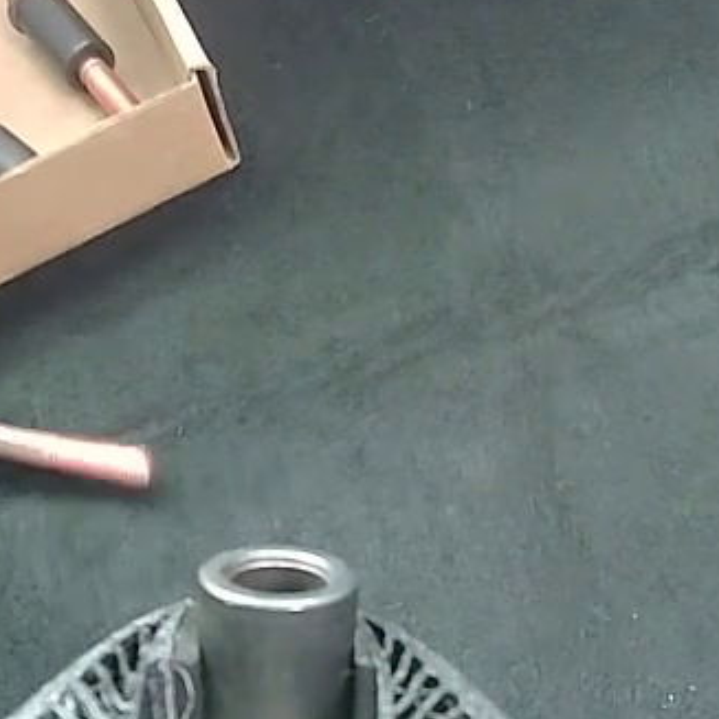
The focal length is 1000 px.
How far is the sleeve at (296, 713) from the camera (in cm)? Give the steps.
Real size: about 1.9 cm
Edge pixels: (203, 713), (355, 713)
Size in the image = 355 - 203 = 152 px
Depth = focal length * real size / size in the image = 1000 * 1.9 / 152 = 12.5 cm
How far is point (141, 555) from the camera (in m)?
0.278
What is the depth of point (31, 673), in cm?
27.2
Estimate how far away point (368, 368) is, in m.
0.283
